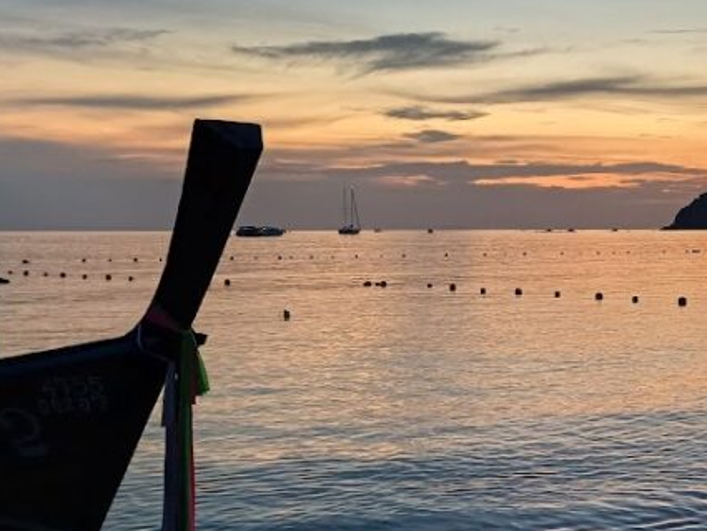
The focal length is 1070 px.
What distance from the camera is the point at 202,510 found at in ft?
60.8

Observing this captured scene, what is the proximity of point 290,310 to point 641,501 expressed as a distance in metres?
53.3

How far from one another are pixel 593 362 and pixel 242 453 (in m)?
19.6

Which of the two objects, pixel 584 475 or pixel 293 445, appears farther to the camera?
pixel 293 445

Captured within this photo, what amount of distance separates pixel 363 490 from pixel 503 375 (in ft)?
57.9

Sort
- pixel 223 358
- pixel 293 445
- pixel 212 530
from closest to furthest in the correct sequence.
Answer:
pixel 212 530
pixel 293 445
pixel 223 358

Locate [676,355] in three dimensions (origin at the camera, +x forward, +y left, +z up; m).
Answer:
(41.16, -12.88, -3.61)

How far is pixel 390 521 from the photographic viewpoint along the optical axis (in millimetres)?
17196

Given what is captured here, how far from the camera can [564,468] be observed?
20.9 metres

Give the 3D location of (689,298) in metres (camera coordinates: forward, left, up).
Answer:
(74.13, -24.14, -2.42)

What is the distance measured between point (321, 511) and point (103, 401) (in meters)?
5.69

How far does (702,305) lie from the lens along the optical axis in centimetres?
6777

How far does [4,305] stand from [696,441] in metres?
64.2

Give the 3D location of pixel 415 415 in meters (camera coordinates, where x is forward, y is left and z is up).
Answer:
(28.31, -1.68, -4.03)

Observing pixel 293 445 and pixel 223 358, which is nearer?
pixel 293 445

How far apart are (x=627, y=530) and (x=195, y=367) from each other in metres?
7.28

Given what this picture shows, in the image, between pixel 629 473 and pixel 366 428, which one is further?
pixel 366 428

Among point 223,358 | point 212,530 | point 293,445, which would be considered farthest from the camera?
point 223,358

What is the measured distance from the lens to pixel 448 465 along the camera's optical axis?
2162 centimetres

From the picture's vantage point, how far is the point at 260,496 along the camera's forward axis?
63.8 feet

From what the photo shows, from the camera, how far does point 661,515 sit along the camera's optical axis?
1656cm

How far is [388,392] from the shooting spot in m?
33.0

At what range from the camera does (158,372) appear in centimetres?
1343
